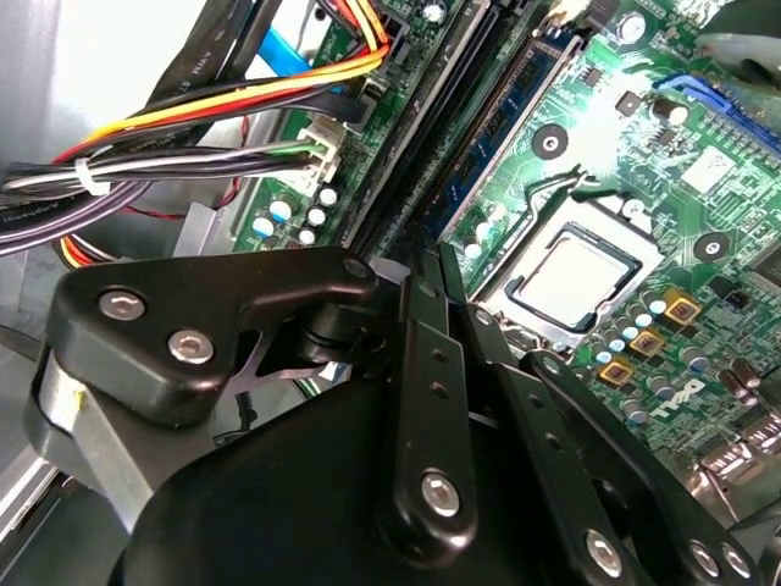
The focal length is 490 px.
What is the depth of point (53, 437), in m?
0.079
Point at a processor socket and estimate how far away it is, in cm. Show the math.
Position in the image: (581, 256)
Endpoints: (534, 333), (617, 196)
Apparent size = sqrt((617 - 534)^2 + (333 - 196)^2) = 160 px
Physical size: about 6.1 cm
Depth = focal length * physical size / apparent size = 490 * 6.1 / 160 = 18.7 cm
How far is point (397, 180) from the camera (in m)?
0.167
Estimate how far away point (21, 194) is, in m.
0.119
